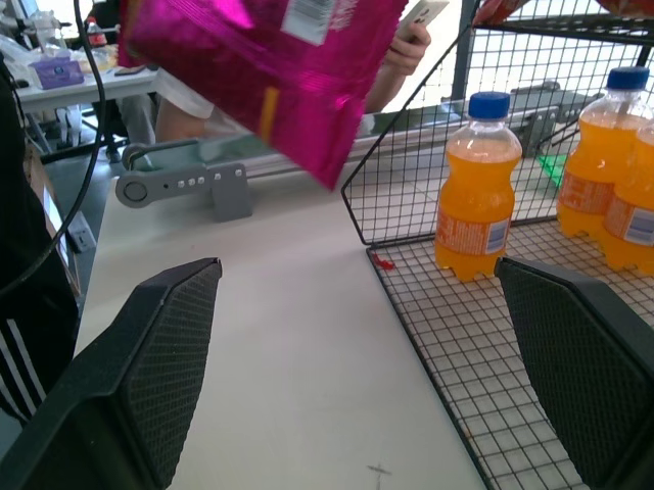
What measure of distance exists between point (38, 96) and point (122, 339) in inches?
56.84

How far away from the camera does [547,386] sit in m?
0.079

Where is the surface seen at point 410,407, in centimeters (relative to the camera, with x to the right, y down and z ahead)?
(5.4, 10.5, 25.6)

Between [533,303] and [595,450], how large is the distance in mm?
29

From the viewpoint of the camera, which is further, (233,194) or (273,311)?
(233,194)

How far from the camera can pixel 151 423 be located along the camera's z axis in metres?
0.063

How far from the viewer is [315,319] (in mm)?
328

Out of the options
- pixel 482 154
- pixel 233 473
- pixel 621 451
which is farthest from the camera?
pixel 482 154

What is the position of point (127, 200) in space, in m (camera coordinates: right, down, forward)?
(-0.216, -0.047, 0.433)

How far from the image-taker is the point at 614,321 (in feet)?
0.214

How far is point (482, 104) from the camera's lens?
0.977ft

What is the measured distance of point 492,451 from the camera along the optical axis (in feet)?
0.750

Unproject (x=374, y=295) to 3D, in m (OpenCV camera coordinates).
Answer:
(0.043, 0.045, 0.350)

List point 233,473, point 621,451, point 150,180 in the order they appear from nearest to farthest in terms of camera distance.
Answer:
point 621,451 → point 233,473 → point 150,180

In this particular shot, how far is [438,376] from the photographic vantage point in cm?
27.4

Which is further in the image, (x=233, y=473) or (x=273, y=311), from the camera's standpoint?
(x=273, y=311)

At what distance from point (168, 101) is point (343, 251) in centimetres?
44.4

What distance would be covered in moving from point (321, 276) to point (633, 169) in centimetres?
28.4

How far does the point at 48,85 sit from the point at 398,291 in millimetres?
1378

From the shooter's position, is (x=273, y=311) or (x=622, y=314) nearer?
(x=622, y=314)

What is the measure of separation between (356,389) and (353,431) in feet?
0.099

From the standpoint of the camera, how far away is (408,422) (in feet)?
0.812

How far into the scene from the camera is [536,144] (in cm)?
56.9
